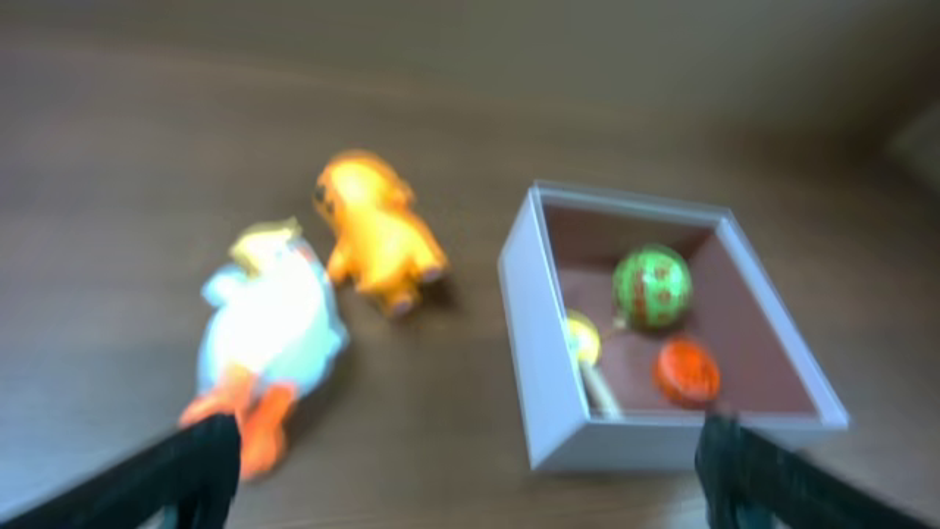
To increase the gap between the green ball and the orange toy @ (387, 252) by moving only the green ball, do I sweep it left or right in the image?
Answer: Right
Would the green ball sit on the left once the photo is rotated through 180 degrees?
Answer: Yes
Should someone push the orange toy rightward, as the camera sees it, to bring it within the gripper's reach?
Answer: Yes
